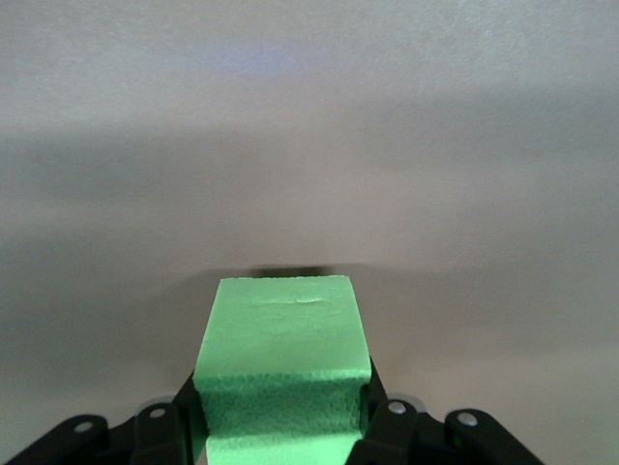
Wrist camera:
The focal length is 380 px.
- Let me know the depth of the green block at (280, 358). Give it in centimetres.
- roughly 12.4 cm
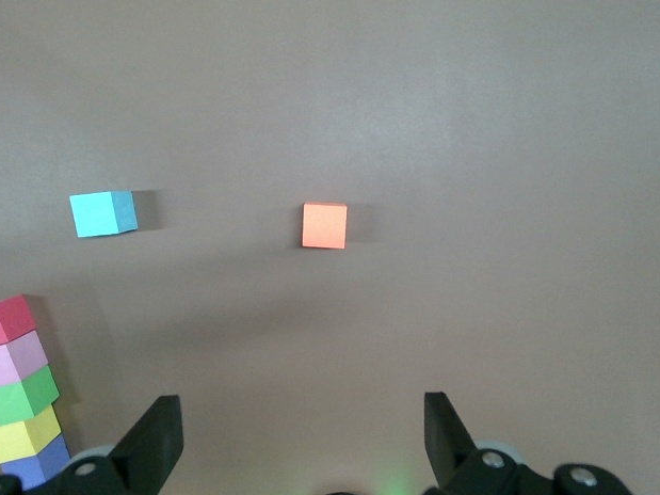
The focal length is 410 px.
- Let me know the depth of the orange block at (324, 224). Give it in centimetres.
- roughly 56.8 cm
